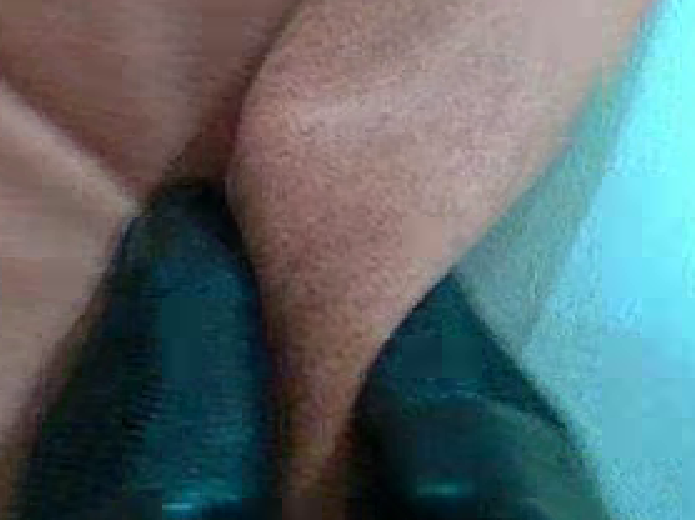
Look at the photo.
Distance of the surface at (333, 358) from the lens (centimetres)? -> 6.9 centimetres
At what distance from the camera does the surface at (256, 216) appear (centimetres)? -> 7.5 centimetres
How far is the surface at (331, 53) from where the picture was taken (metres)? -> 0.081 metres
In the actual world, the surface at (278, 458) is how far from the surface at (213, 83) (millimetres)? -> 34 millimetres
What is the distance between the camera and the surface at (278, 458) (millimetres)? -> 69 millimetres
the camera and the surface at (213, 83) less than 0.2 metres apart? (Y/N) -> Y
